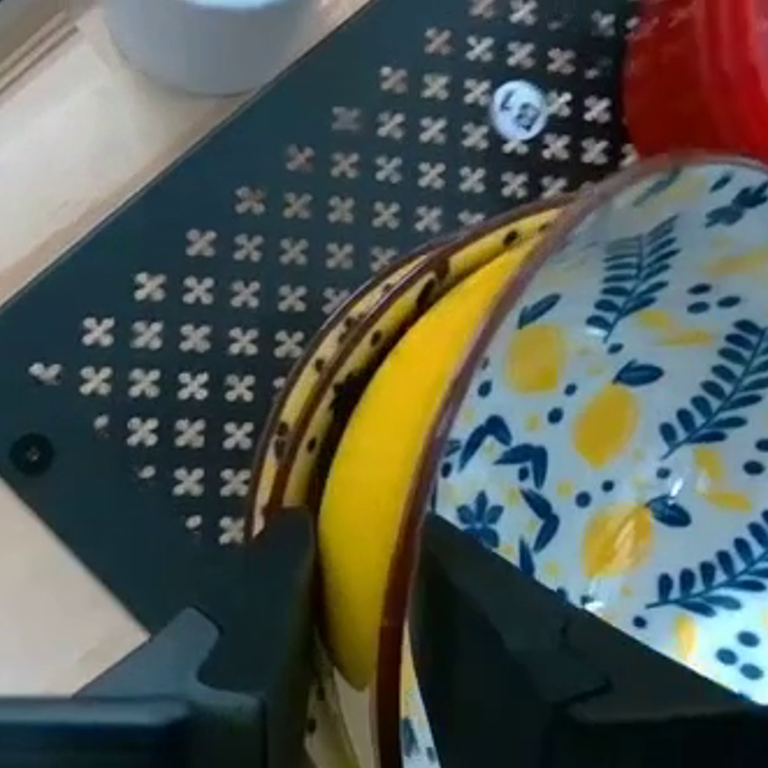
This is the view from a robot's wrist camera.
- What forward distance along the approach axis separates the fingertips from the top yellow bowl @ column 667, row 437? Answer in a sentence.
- Along the gripper's pointing direction, the top yellow bowl @ column 667, row 437 lies ahead of the fingertips by 1.9 inches.
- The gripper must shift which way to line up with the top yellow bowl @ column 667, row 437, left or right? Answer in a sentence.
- The top yellow bowl @ column 667, row 437 is positioned to the gripper's right.
